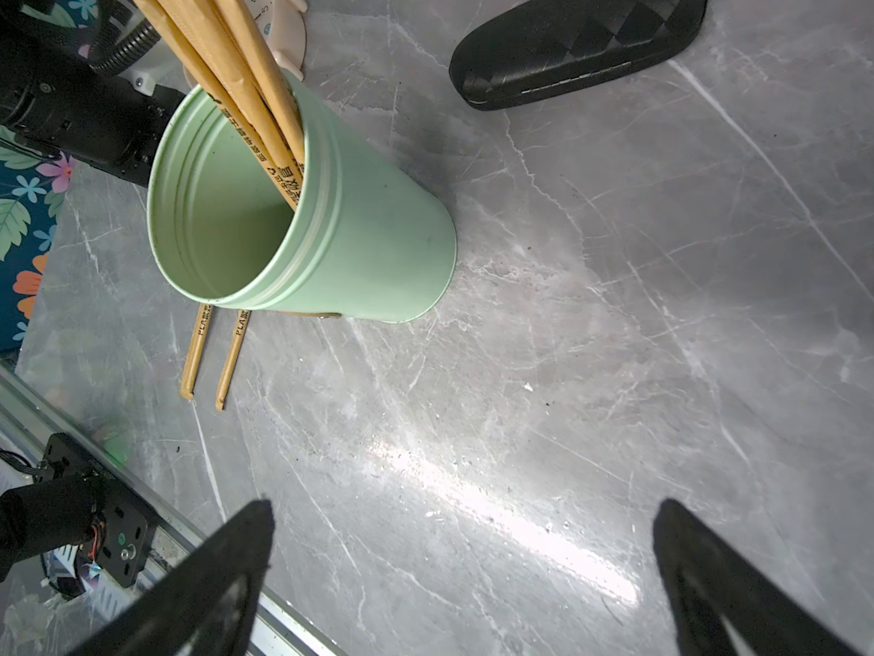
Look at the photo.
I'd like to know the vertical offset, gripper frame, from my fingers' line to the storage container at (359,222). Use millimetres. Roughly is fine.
36 up

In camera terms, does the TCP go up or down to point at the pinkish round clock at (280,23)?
up

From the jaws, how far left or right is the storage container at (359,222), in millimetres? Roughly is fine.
45 left

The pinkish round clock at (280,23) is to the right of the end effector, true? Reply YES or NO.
NO

